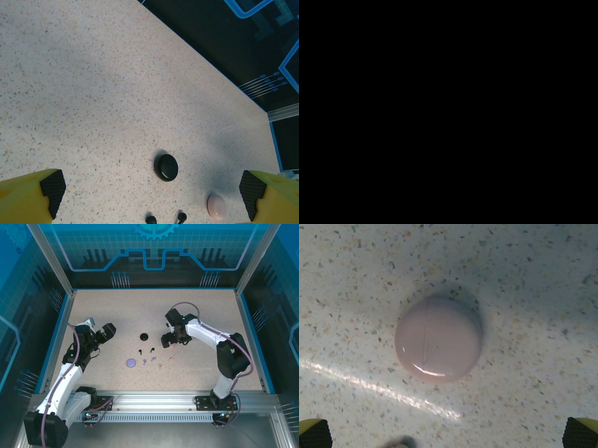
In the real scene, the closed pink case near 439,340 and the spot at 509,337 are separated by 4.4 centimetres, point to point.
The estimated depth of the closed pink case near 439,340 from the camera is 13.7 centimetres.
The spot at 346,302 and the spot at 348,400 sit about 6.6 centimetres from each other.
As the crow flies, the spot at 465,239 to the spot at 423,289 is 3.6 centimetres.
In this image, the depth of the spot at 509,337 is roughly 14.8 centimetres.
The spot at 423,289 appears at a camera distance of 14.3 centimetres.
